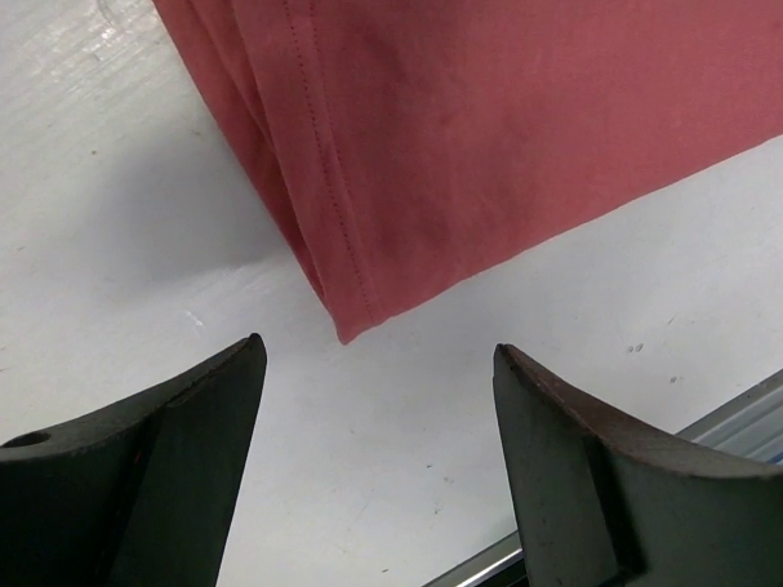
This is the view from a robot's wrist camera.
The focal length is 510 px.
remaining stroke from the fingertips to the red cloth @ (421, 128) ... 6.6 centimetres
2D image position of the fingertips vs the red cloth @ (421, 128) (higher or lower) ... lower
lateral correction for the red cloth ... 1.3 centimetres right
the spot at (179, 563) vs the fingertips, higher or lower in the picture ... lower
